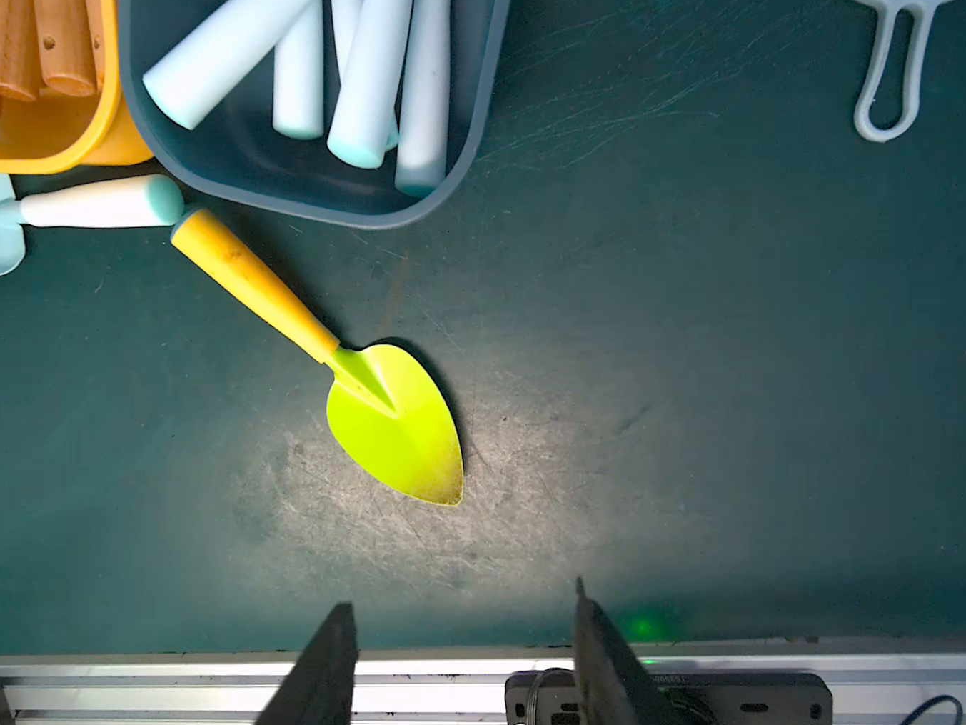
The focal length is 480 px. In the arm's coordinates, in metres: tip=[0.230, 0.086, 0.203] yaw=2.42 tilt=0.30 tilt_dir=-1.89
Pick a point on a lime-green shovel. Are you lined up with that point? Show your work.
Lime-green shovel: pixel (390, 421)
Where the gripper would land: (504, 392)
Error right in the image ≈ -0.069 m
Error up in the image ≈ -0.018 m
Image right, in the arm's axes = (cos(yaw), sin(yaw)) = (cos(2.42), sin(2.42)) = (-0.751, 0.661)
Image up, in the arm's axes = (-sin(yaw), cos(yaw)) = (-0.661, -0.751)
Move = error right · image right + error up · image up = -0.069 · (-0.751, 0.661) + (-0.018) · (-0.661, -0.751) = (0.064, -0.032) m
New position = tip + move = (0.230, 0.086) + (0.064, -0.032) = (0.294, 0.054) m
Length of the move = √(0.064² + (-0.032)²) = 0.072 m
Lined up (within 0.02 m)? 0.072 ≥ 0.02, so no
